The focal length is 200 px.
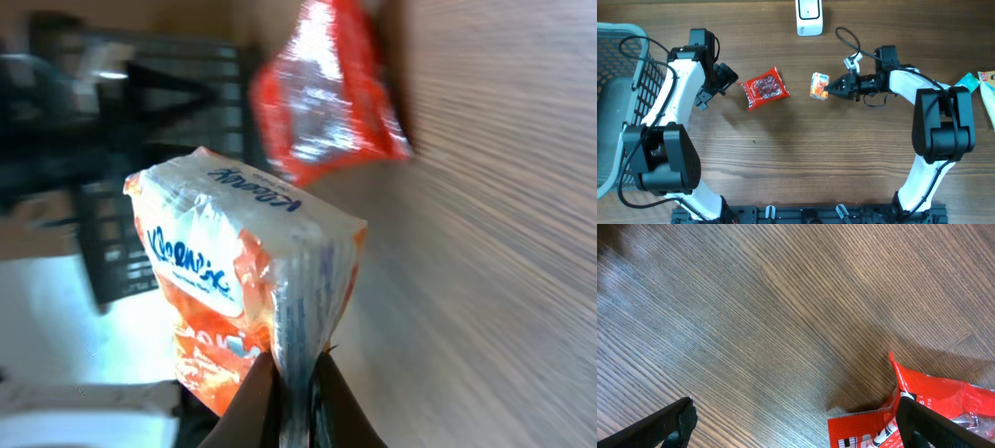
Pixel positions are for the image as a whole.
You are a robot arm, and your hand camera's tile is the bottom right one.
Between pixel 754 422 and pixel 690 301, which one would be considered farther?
pixel 754 422

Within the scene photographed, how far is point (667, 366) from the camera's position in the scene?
0.587 feet

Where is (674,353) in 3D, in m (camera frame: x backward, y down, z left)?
(-0.175, 0.015, 0.107)

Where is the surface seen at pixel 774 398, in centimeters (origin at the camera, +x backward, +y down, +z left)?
(-19.1, 5.9, 2.1)

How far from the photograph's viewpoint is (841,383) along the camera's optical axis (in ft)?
0.617

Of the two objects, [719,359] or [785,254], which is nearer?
[785,254]

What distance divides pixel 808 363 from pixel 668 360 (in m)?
0.124

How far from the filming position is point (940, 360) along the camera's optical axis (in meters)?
0.184

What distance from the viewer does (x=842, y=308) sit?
0.166m

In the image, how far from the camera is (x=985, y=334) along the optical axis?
17.7cm

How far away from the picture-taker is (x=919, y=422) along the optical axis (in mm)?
77

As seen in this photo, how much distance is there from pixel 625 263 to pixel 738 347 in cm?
10.6

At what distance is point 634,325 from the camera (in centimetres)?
16.6

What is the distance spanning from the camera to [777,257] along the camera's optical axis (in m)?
0.153

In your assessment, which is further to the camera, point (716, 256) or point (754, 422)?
point (754, 422)

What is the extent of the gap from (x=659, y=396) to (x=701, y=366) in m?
0.054

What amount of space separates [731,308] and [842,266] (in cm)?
9.5

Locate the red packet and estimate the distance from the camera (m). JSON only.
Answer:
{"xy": [945, 410], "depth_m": 0.152}
